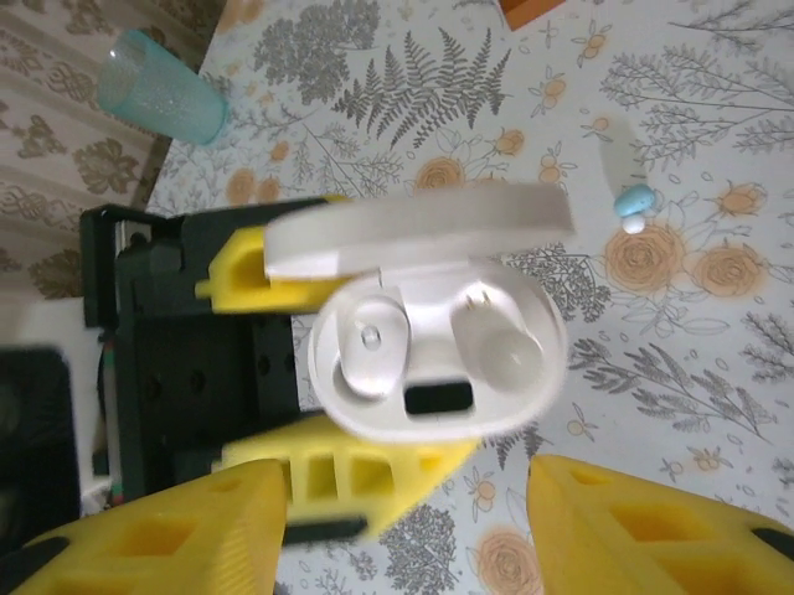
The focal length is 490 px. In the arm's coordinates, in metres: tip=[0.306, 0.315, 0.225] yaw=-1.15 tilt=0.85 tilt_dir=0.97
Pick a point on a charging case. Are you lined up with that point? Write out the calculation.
Charging case: pixel (433, 360)
Where the gripper would land if lowered straight down: (454, 471)
Offset right in the image ≈ 0.000 m
Offset up in the image ≈ 0.025 m
Image right, in the arm's axes = (cos(yaw), sin(yaw)) = (cos(-1.15), sin(-1.15)) = (0.408, -0.913)
Image up, in the arm's axes = (-sin(yaw), cos(yaw)) = (0.913, 0.408)
Move = offset right × image right + offset up × image up = 0.000 × (0.408, -0.913) + 0.025 × (0.913, 0.408) = (0.023, 0.010) m
Target = tip + move = (0.306, 0.315) + (0.023, 0.010) = (0.329, 0.325) m
Length of the move = √(0.023² + 0.010²) = 0.025 m
Lined up (within 0.02 m)? 0.025 ≥ 0.02, so no
